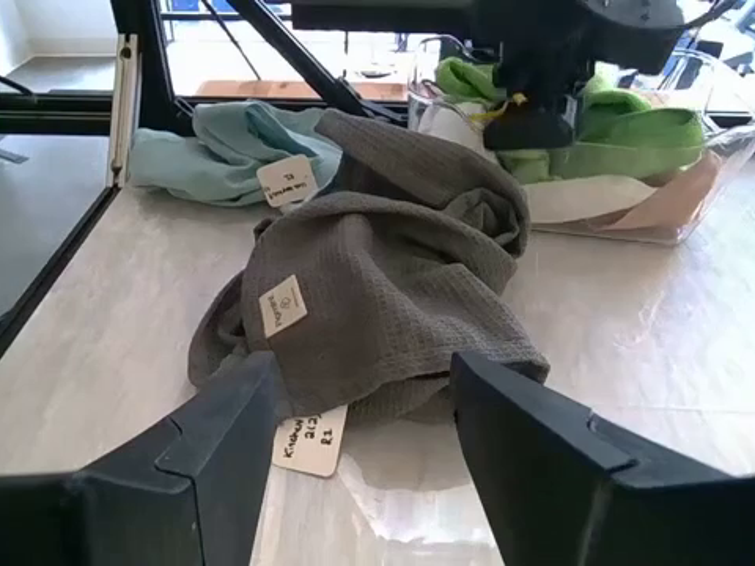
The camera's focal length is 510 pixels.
would the gripper's fingertips end up short of the white tag at 288,183 after going 40 cm forward? -> Nope.
For the paper tag at 282,304 to end up at the grey towel at 400,246, does it shift right or left? -> right
jaws left of the white tag at 288,183? -> Nope.
For moving the white tag at 288,183 to the paper tag at 282,304, state the direction in the image: up or down. -> down
Does a forward move of 11 cm take the gripper's fingertips past the grey towel at 400,246? -> Nope.
